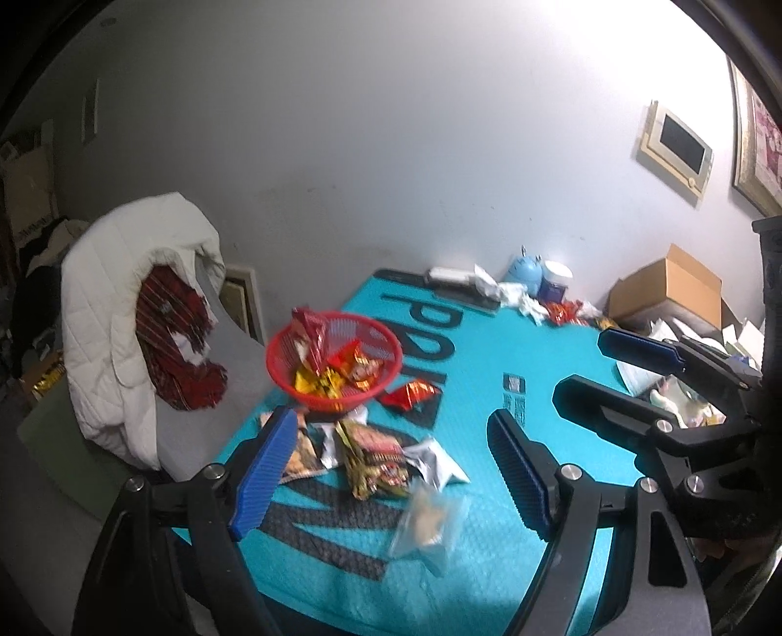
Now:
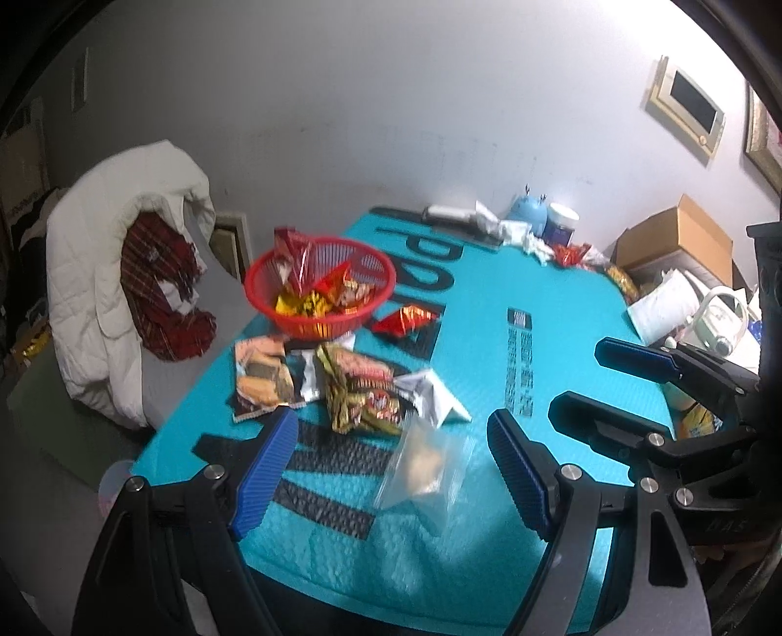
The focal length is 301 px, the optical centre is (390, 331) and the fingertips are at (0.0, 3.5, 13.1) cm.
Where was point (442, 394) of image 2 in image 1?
[444, 461]
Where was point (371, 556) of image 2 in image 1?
[385, 593]
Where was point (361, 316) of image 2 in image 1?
[372, 391]
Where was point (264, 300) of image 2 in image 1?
[284, 376]
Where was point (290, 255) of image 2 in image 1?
[307, 335]
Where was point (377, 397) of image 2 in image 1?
[389, 468]
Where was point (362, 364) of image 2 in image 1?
[376, 439]
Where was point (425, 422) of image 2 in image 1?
[429, 486]
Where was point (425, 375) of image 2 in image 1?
[429, 446]
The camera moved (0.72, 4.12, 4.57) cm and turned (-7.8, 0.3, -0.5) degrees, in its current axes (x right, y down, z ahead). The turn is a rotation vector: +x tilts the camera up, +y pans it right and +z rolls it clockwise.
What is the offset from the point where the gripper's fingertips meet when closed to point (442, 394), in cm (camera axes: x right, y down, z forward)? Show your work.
Match in image 1: (444, 461)
Lens distortion: too large to triangulate
Depth ≈ 26.0 cm
Right of the camera ≈ 4.7 cm
Down from the camera ≈ 5.6 cm
Offset = (right, down, depth) - fingertips = (4.7, 5.6, 26.0) - (0.0, 3.5, 13.1) = (4.7, 2.1, 12.9) cm
Between the fingers? no
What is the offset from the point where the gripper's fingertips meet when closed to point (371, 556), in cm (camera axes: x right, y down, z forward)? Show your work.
Match in image 1: (385, 593)
Lens distortion: too large to triangulate
Depth ≈ 17.8 cm
Right of the camera ≈ -1.4 cm
Down from the camera ≈ 16.8 cm
Offset = (right, down, depth) - fingertips = (-1.4, 16.8, 17.8) - (0.0, 3.5, 13.1) = (-1.4, 13.3, 4.7) cm
Between the fingers? no
